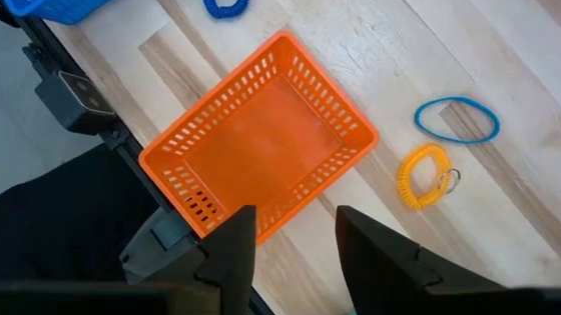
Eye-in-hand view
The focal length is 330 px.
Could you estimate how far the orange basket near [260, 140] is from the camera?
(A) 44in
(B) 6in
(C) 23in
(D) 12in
D
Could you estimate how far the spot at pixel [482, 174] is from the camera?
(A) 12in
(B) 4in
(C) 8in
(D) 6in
A
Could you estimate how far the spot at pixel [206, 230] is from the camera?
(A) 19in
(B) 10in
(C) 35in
B
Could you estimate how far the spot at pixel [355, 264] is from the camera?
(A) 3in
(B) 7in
A
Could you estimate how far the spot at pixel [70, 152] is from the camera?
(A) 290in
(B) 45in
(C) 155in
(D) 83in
B
